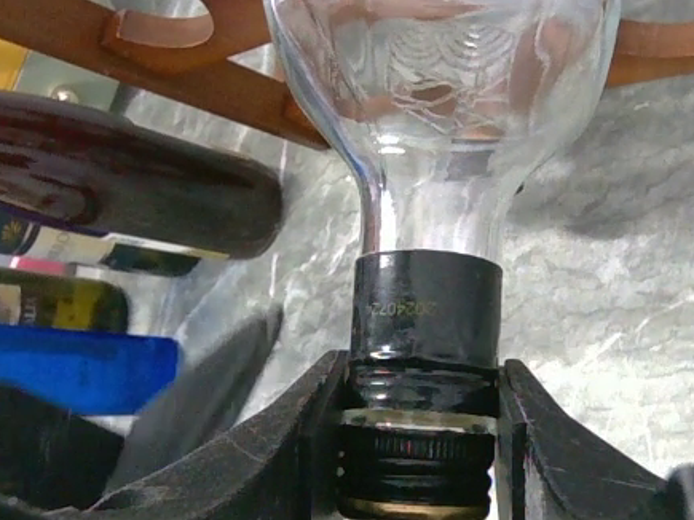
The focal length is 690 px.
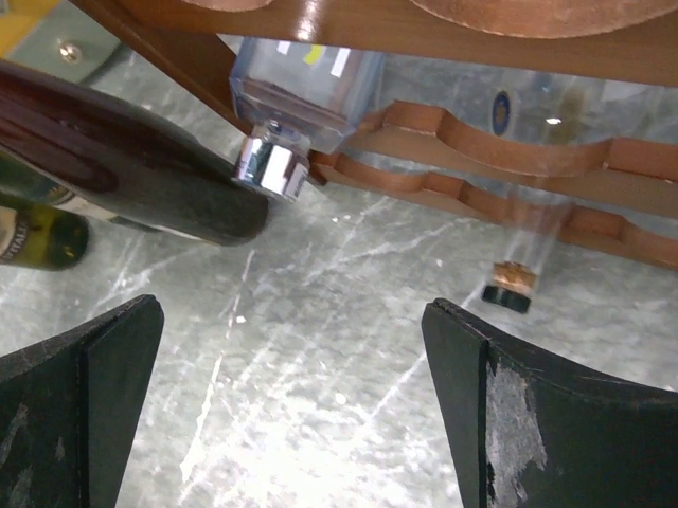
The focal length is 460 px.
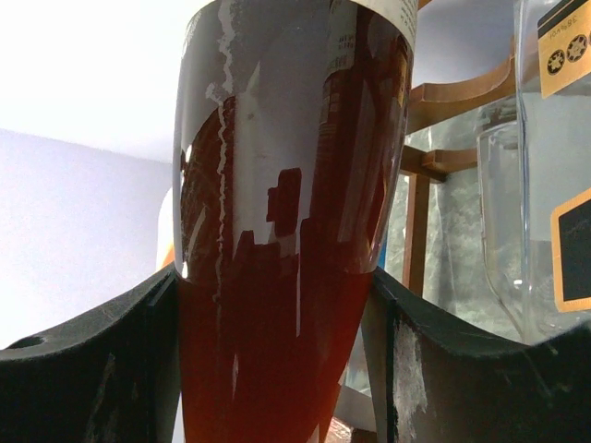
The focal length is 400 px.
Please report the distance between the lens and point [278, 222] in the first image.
Point [278, 222] in the first image sits 486 millimeters from the camera.
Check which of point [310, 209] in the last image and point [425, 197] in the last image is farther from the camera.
Between point [425, 197] in the last image and point [310, 209] in the last image, the one that lies farther from the camera is point [425, 197] in the last image.
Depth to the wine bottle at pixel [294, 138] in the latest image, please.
The z-distance from the camera to the wine bottle at pixel [294, 138] in the latest image is 101 millimeters.
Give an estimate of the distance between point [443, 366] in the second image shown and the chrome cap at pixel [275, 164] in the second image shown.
The direct distance between point [443, 366] in the second image shown and the chrome cap at pixel [275, 164] in the second image shown works out to 122 millimeters.
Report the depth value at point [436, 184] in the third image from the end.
Along the camera's viewing axis, point [436, 184] in the third image from the end is 130 millimeters out.
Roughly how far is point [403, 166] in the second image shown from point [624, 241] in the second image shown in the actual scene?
The direct distance between point [403, 166] in the second image shown and point [624, 241] in the second image shown works out to 161 millimeters.
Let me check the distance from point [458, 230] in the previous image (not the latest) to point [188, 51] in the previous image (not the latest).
The direct distance between point [458, 230] in the previous image (not the latest) and point [188, 51] in the previous image (not the latest) works out to 228 millimeters.
